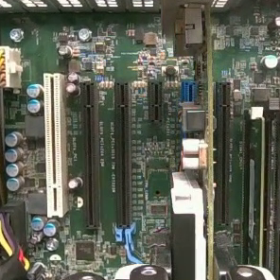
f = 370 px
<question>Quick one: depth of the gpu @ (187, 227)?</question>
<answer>It's 12.2 centimeters away.</answer>
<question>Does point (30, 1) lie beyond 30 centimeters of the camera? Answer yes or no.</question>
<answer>No.</answer>
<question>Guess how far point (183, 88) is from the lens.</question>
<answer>I'd estimate 22.5 centimeters.</answer>
